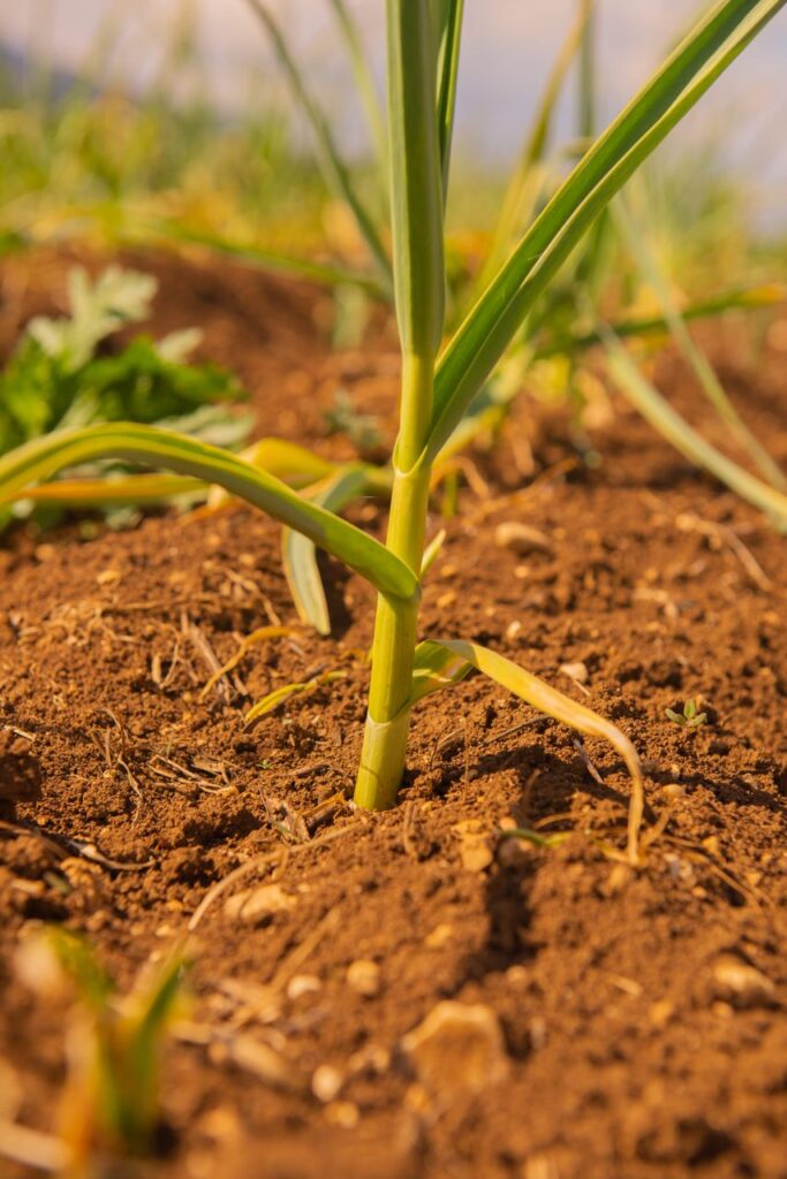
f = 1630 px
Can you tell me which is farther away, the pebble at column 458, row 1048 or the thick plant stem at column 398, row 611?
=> The thick plant stem.
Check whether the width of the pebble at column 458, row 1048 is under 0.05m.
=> Yes.
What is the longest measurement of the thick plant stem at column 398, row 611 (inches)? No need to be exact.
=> About 5in.
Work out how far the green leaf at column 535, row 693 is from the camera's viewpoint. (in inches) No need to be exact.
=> About 19in.
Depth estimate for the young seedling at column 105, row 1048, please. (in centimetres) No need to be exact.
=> About 36cm.
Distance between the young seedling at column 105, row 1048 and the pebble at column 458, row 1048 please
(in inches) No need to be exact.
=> About 4in.
